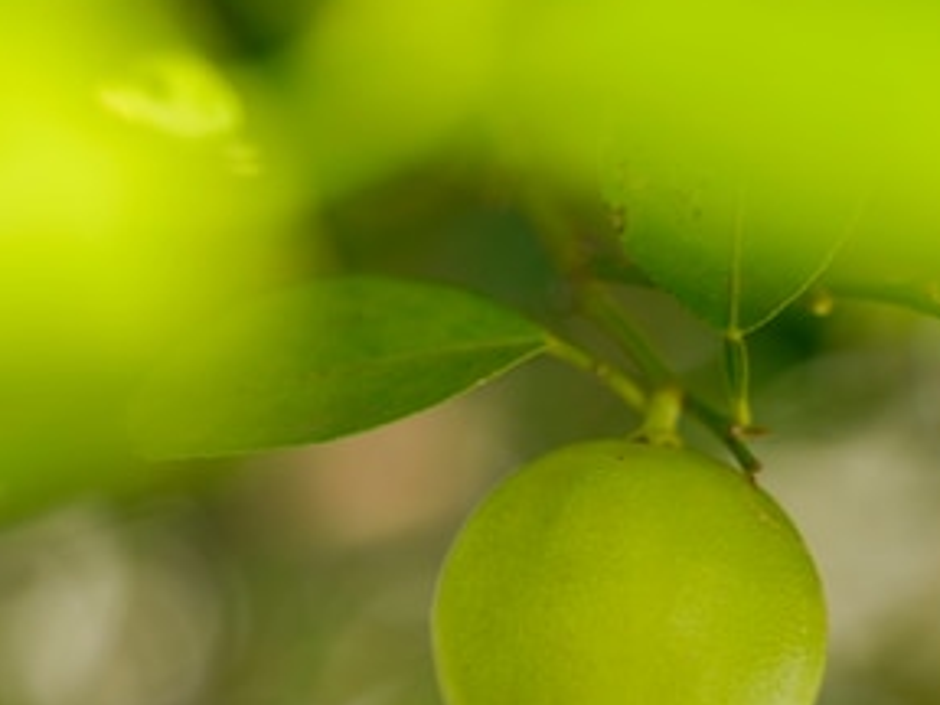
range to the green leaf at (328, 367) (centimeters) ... 47
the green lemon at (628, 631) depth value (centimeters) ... 46
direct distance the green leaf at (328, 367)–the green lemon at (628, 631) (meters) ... 0.05
